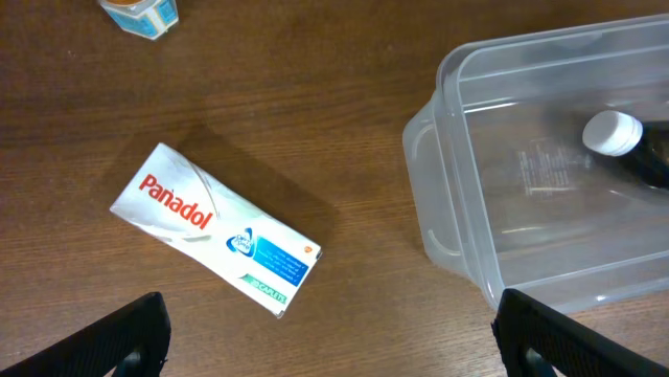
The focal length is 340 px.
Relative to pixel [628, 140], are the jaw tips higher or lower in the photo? Lower.
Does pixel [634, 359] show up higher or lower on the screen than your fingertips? Lower.
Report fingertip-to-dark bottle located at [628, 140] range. Roughly 26.5 centimeters.
